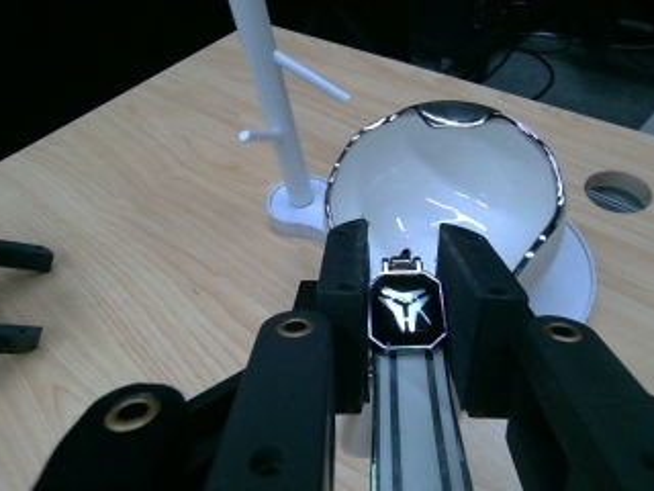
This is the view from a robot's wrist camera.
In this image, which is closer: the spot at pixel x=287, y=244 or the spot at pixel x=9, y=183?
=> The spot at pixel x=287, y=244.
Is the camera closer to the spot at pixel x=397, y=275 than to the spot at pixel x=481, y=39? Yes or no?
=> Yes.
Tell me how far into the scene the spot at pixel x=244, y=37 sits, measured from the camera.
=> ~26.8cm.
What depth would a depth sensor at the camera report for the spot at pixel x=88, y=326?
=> ~34.3cm.
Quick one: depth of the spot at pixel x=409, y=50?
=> ~125.5cm.
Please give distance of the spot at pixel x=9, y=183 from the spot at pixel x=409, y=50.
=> ~107.5cm.
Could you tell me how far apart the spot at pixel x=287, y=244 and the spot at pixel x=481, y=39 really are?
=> ~151.0cm.
